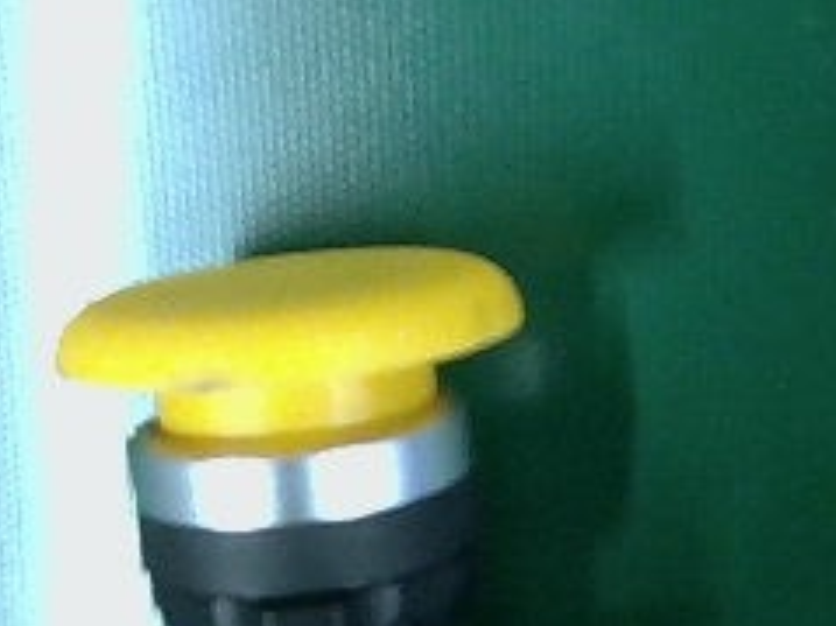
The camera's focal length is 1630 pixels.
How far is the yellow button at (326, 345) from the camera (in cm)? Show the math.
Actual size: about 3.8 cm
Endpoints: (84, 380), (520, 318)
Size in the image = sqrt((520 - 84)^2 + (380 - 318)^2) = 440 px
Distance from the camera = focal length * actual size / size in the image = 1630 * 3.8 / 440 = 14.1 cm
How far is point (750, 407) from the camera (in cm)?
14.8
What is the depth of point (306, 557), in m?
0.133
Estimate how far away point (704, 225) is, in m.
0.147
